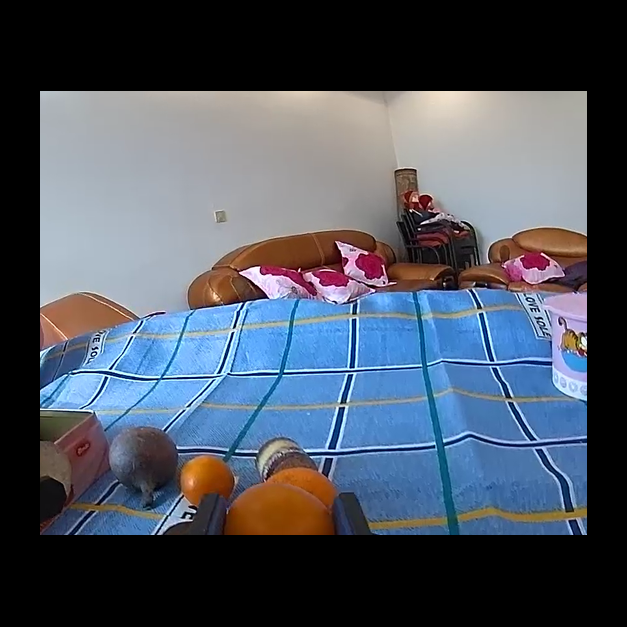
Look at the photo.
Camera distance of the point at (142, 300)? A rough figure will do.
2.5 m

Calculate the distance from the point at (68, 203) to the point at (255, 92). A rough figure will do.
1.9 m

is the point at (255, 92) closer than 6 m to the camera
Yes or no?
yes

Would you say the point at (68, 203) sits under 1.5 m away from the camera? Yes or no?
no

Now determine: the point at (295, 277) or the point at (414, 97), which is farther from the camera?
the point at (414, 97)

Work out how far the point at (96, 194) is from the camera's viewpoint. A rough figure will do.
2.2 m

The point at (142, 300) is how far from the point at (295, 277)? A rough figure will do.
1.0 m

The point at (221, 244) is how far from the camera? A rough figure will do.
2.9 m

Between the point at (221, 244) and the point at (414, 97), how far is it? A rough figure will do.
3.1 m

